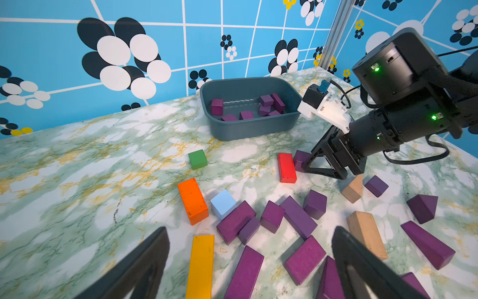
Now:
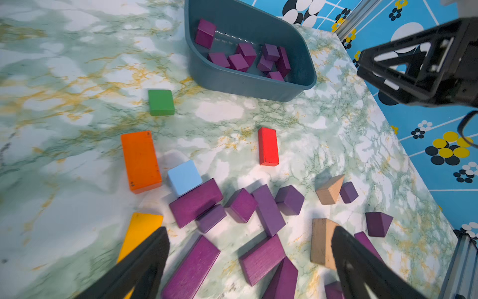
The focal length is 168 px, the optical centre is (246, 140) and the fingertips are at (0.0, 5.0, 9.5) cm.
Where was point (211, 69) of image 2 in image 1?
[224, 125]
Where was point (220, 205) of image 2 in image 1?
[254, 219]
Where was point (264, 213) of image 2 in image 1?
[294, 219]
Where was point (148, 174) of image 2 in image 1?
[198, 205]
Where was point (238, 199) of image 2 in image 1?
[267, 209]
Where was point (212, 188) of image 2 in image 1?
[246, 208]
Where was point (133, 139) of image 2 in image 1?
[185, 185]
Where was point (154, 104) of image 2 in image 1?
[193, 161]
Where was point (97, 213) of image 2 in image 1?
[170, 243]
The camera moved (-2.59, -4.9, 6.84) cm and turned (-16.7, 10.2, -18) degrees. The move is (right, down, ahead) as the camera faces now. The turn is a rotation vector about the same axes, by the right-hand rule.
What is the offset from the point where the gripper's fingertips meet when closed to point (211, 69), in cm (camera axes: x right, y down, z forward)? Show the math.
Same point in image 1: (224, 125)
Lens distortion: small
With the camera's turn undone = (224, 125) rotated by (16.7, -10.2, 18) degrees = (205, 60)
Shift in y = 60 - 69 = -9 px, too small to triangulate
Estimated depth ≈ 23.4 cm
Right of the camera ≈ -5.0 cm
Down from the camera ≈ -9.3 cm
From the fingertips = (right, down, depth) - fingertips = (-5.0, -9.3, 23.4) - (0.0, 5.0, 9.5) = (-5.0, -14.3, 13.9) cm
Between the fingers? no
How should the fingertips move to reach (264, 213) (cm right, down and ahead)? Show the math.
Same point in image 1: (294, 219)
Lens distortion: small
With the camera's turn undone = (294, 219) rotated by (16.7, -10.2, 18) degrees = (244, 170)
Shift in y = 170 - 213 = -43 px
Pixels from centre = 170 - 140 = 30 px
Depth = (focal length · move down - pixels from centre · move ahead) / shift = (168 · (-4.9) - 30 · 6.84) / (-43) = (-823.2 - 205.2) / (-43) = -1028.4 / (-43) = 23.9 cm
Right of the camera ≈ 2.5 cm
Down from the camera ≈ 9.8 cm
From the fingertips = (right, down, depth) - fingertips = (2.5, 9.8, 23.9) - (0.0, 5.0, 9.5) = (2.5, 4.8, 14.4) cm
Between the fingers? no
